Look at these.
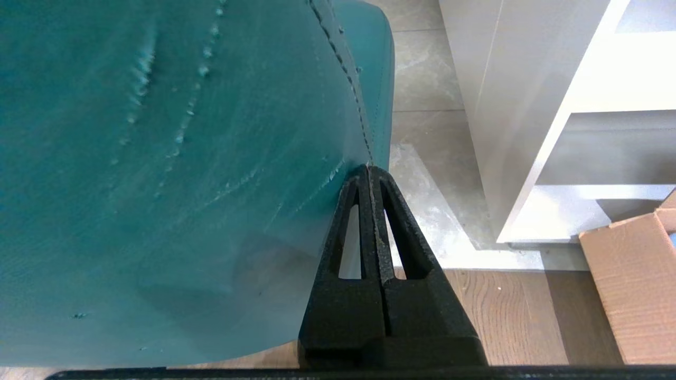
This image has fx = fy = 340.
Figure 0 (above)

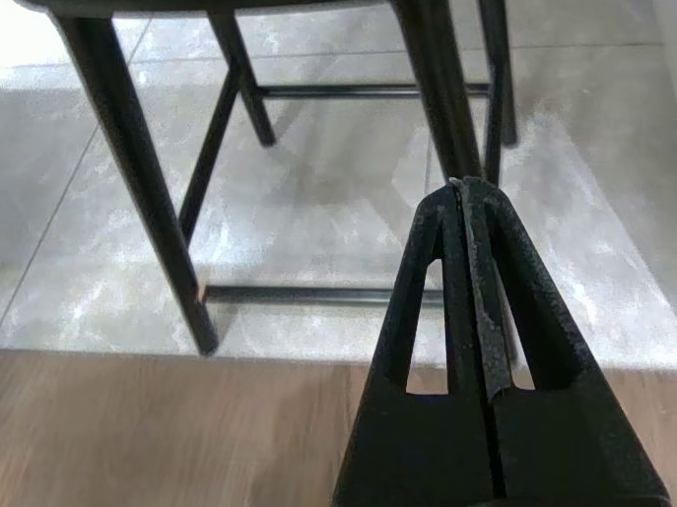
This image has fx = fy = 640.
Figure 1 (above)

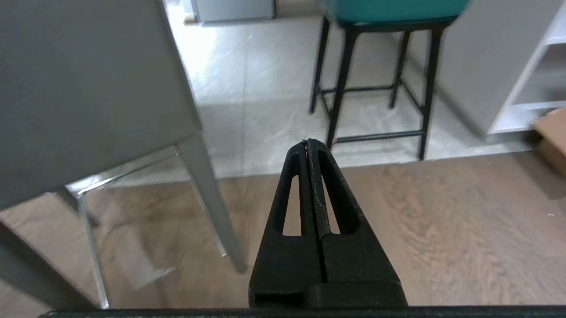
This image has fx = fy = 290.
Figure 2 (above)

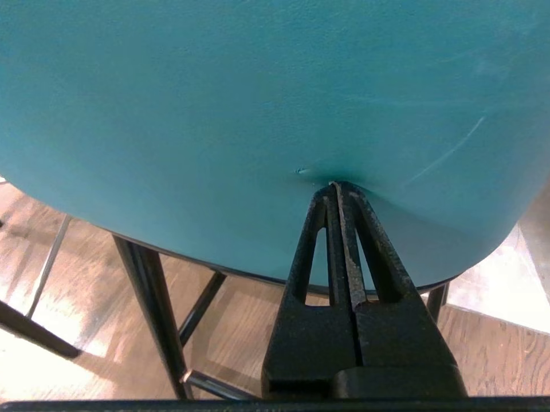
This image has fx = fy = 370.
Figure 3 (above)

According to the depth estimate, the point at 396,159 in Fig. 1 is 100 cm from the camera.
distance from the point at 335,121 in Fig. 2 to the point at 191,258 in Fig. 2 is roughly 67 cm
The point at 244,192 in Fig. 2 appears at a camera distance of 108 cm.
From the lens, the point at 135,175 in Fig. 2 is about 116 cm away.
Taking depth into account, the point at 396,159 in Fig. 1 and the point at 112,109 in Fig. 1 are 52 cm apart.
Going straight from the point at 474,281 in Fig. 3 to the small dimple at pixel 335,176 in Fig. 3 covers 78 cm.
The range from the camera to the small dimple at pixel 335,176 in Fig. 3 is 13 cm.
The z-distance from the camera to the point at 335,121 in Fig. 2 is 102 cm.
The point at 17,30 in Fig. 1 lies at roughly 140 cm from the camera.
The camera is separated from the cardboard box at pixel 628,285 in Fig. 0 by 57 cm.
